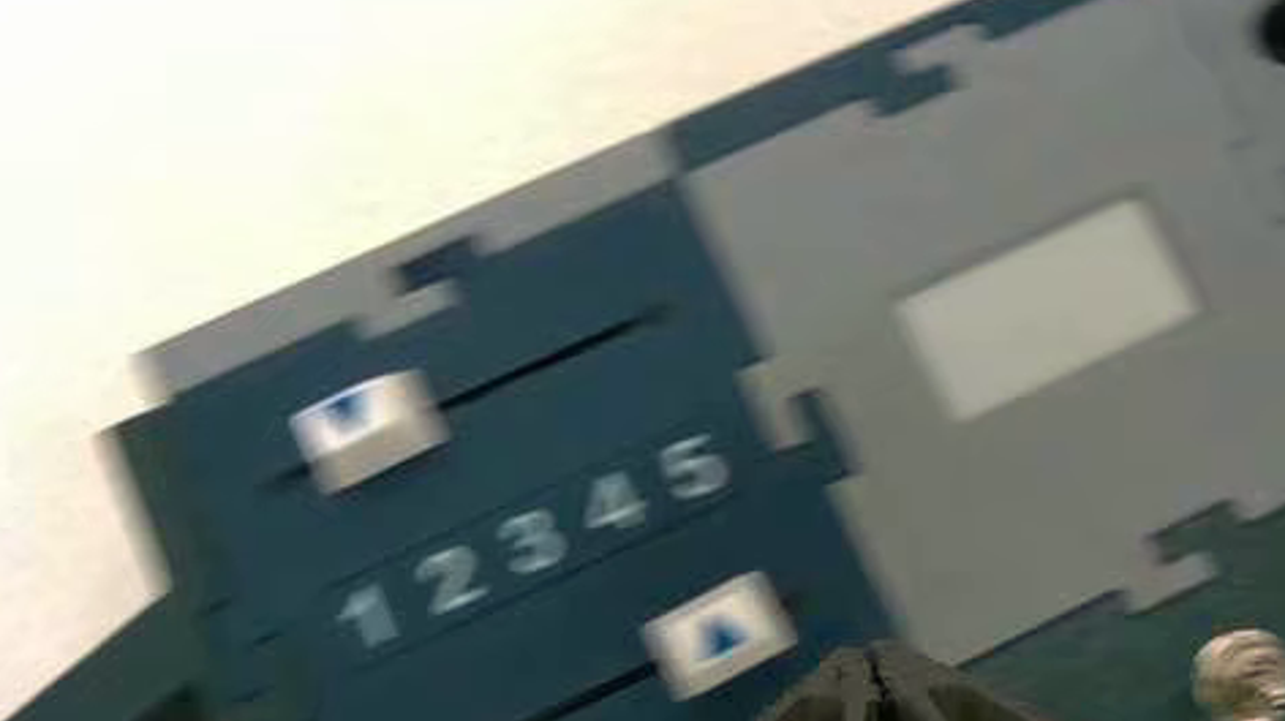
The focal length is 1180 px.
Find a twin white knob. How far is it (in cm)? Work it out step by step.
Position in the image: (360, 425)
Edges: (307, 459), (431, 397)
Span in the image = √((431 - 307)² + (459 - 397)²) = 139 px
Actual span ≈ 2.2 cm
Distance from the camera = focal length · actual span / span in the image = 1180 · 2.2 / 139 = 18.7 cm
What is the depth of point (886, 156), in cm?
21.1
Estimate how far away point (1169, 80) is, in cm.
21.5
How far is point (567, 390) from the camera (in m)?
0.202
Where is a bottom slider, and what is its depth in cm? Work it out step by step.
Position in the image: (714, 635)
Edges: (658, 666), (780, 605)
Span in the image = √((780 - 658)² + (666 - 605)²) = 136 px
Actual span ≈ 2.2 cm
Distance from the camera = focal length · actual span / span in the image = 1180 · 2.2 / 136 = 19.1 cm
